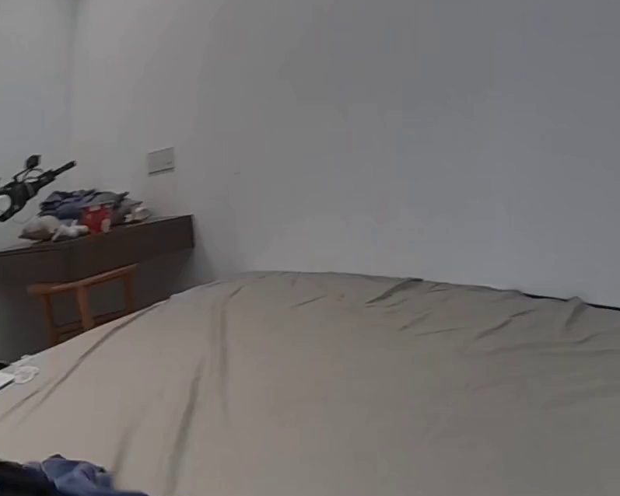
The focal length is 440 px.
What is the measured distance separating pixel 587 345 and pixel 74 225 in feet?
5.457

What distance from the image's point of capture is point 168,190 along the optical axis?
1.904 metres

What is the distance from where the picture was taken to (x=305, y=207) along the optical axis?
5.115 feet

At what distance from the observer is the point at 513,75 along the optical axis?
1.147 m

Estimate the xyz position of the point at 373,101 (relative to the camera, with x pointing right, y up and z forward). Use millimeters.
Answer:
(182, 473, 1379)

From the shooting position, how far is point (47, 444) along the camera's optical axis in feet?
1.831

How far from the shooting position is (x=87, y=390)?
0.738 m

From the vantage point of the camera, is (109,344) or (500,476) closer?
(500,476)

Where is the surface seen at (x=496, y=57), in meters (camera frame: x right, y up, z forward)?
(0.498, 0.586, 1.165)

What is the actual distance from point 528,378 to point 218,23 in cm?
168.6

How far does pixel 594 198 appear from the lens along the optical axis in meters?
1.062

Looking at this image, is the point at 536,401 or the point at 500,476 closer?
the point at 500,476

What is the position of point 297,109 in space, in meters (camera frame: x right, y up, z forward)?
(-0.056, 0.484, 1.525)

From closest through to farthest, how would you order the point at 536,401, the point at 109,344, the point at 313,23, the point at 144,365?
the point at 536,401, the point at 144,365, the point at 109,344, the point at 313,23

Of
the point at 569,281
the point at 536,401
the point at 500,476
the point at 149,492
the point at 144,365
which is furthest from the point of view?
the point at 569,281

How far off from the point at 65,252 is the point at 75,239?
2.09 inches

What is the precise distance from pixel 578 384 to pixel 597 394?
0.146 ft

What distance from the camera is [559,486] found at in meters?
0.376

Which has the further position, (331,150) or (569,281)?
(331,150)

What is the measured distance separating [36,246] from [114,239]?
0.343 metres

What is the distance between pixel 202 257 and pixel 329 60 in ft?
3.023

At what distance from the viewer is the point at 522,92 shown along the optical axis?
114.0cm

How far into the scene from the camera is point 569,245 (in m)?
1.111
